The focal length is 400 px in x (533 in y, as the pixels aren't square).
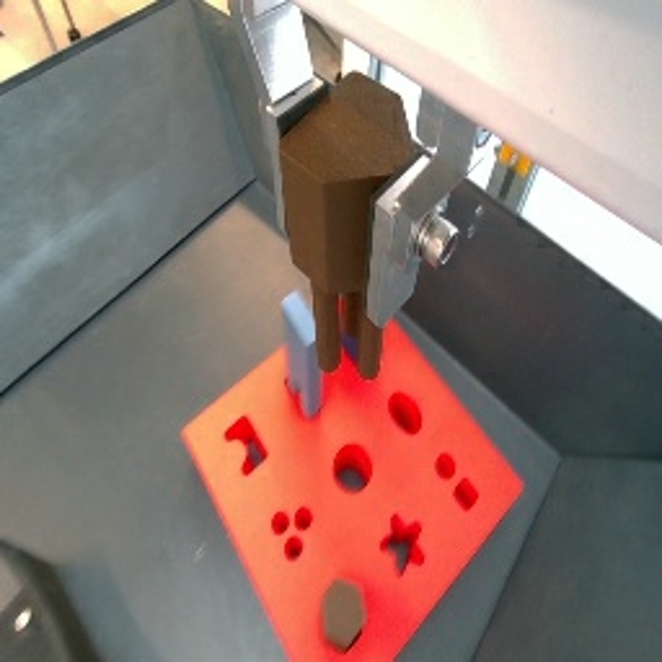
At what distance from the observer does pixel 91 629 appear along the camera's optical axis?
0.360 meters

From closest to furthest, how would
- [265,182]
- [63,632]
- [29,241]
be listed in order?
[63,632], [29,241], [265,182]

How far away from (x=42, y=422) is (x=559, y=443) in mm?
565

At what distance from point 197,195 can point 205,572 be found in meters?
0.370

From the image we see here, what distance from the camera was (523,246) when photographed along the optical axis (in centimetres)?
36.3

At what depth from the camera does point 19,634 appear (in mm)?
350

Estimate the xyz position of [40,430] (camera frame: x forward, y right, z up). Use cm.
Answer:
(43.6, -30.9, -8.2)

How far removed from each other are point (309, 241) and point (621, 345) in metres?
0.335

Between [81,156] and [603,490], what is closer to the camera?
[603,490]

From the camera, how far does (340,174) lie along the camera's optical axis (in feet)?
0.377

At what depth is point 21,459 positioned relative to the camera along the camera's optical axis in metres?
0.422

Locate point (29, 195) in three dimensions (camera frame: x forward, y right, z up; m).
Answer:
(0.459, -0.338, 0.117)

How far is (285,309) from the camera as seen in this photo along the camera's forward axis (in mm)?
329

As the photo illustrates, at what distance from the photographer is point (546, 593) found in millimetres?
350

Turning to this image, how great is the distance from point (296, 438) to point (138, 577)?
17.8 centimetres

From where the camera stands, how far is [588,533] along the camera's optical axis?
1.182ft

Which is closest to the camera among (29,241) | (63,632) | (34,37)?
(63,632)

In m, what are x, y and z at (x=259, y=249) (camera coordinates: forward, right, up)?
(0.553, -0.087, 0.083)

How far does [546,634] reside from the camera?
1.078 ft

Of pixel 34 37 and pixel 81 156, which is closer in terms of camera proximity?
pixel 81 156

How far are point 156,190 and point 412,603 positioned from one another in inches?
18.63

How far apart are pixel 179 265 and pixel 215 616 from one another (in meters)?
0.327

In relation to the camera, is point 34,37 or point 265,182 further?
point 34,37
